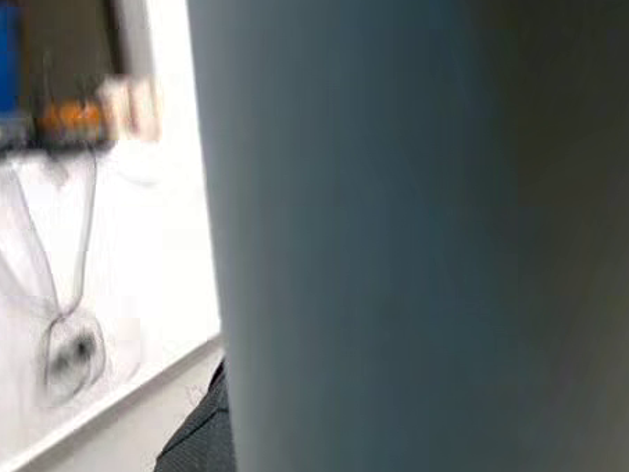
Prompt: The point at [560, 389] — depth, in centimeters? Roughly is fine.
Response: 5 cm.

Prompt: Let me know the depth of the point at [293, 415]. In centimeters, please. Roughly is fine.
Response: 6 cm.

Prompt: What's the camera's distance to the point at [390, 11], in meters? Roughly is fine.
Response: 0.05 m.

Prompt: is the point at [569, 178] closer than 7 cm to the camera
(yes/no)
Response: Yes.

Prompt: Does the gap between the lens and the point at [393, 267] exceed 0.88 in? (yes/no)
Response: Yes.

